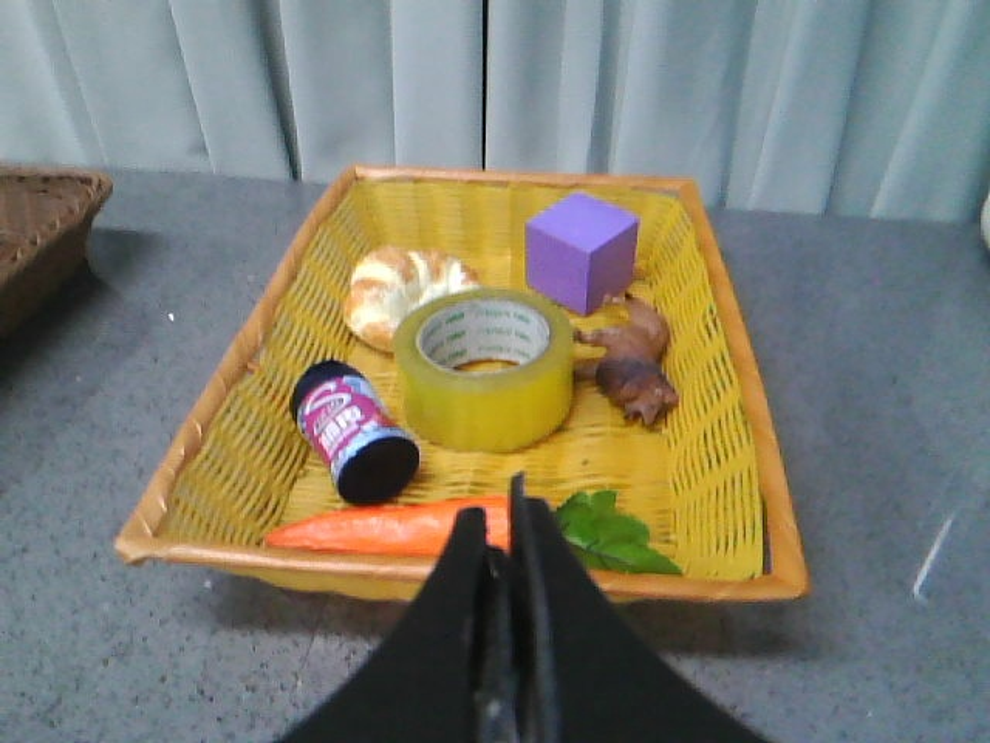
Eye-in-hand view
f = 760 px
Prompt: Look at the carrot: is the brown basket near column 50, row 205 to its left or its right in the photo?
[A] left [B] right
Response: [A]

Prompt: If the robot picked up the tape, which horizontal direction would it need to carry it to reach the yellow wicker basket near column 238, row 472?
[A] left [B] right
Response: [A]

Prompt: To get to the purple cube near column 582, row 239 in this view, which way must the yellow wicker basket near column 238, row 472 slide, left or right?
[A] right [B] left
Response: [A]

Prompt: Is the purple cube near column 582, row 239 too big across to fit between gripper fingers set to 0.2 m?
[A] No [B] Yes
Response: [A]

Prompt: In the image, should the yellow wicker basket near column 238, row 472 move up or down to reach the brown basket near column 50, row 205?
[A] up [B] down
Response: [A]

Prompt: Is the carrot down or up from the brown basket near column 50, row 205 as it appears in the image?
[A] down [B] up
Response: [A]

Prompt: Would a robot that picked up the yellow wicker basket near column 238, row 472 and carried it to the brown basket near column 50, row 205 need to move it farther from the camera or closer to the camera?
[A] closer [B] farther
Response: [B]

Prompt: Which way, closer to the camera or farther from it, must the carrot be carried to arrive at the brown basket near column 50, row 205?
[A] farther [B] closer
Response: [A]

